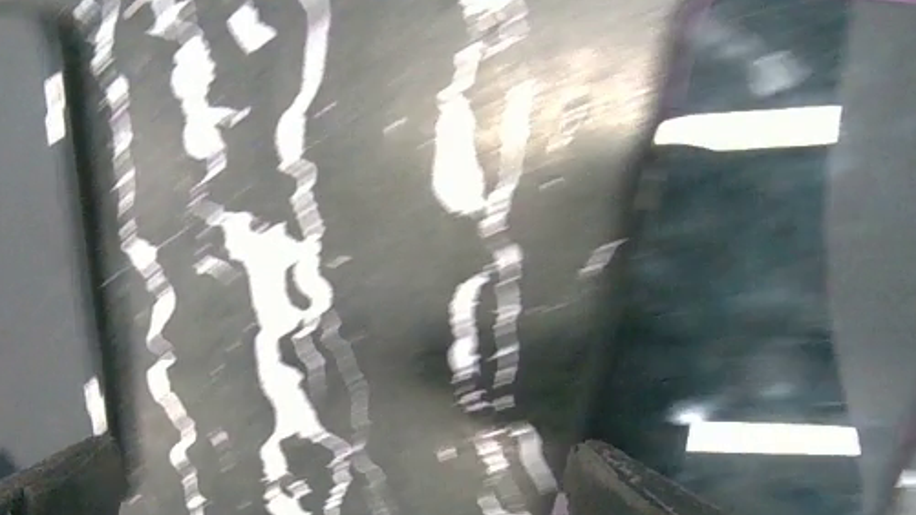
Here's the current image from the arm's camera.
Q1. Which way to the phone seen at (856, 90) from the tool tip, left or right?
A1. Right.

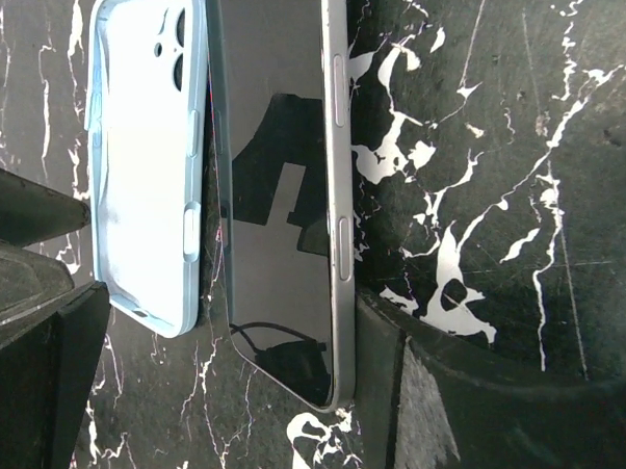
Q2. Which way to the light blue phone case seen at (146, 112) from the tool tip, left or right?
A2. Left.

